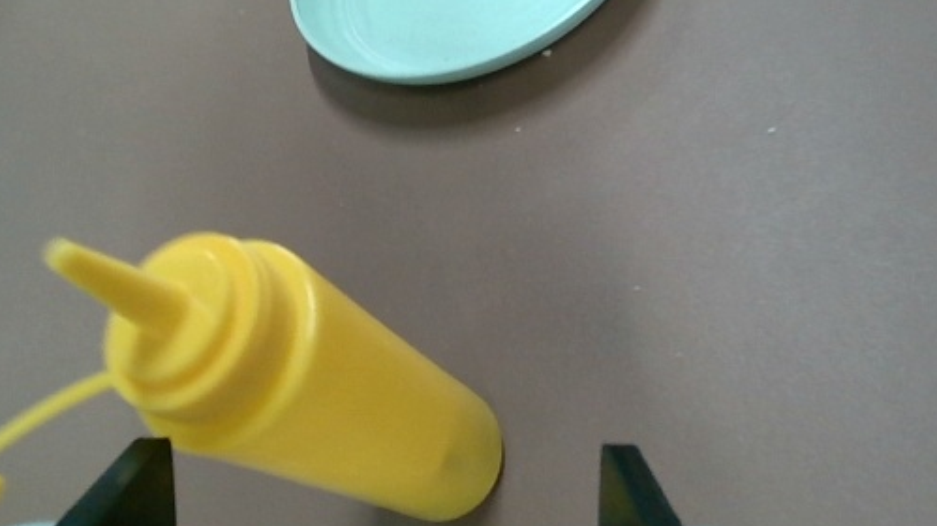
range to the yellow squeeze bottle from gripper tips = 1.9 in.
